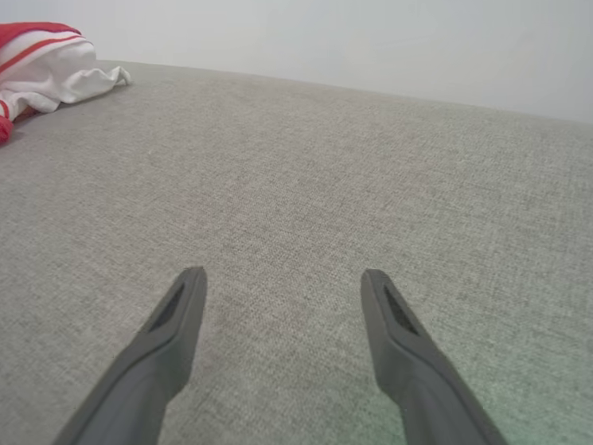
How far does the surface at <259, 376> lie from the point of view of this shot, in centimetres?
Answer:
11.7
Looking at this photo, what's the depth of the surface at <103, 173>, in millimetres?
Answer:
210
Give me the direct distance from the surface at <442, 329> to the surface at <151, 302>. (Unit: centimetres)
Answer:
9.8
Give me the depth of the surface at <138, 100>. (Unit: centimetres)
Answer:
29.8
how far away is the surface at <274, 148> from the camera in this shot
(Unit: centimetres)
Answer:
21.7
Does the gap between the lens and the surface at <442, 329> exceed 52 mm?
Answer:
yes
